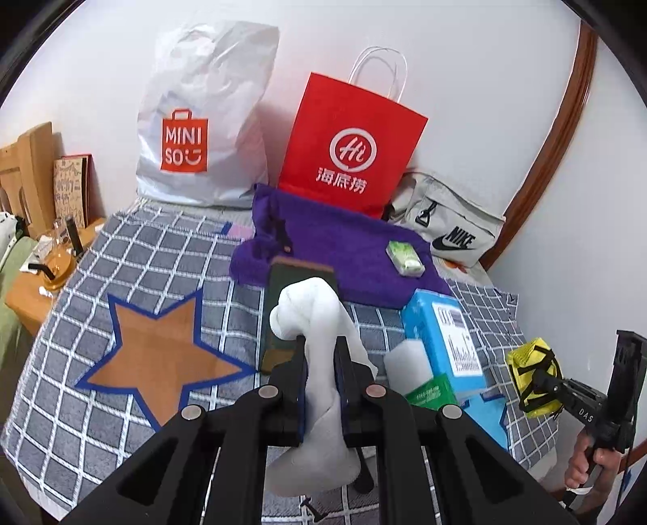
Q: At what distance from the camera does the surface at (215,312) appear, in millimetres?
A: About 273 millimetres
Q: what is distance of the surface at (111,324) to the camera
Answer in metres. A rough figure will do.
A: About 0.20 metres
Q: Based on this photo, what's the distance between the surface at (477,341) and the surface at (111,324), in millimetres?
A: About 555 millimetres
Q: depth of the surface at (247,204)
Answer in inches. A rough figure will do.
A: About 17 inches
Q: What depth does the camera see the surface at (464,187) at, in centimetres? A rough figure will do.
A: About 59 centimetres
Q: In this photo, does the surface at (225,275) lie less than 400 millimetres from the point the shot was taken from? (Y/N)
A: Y
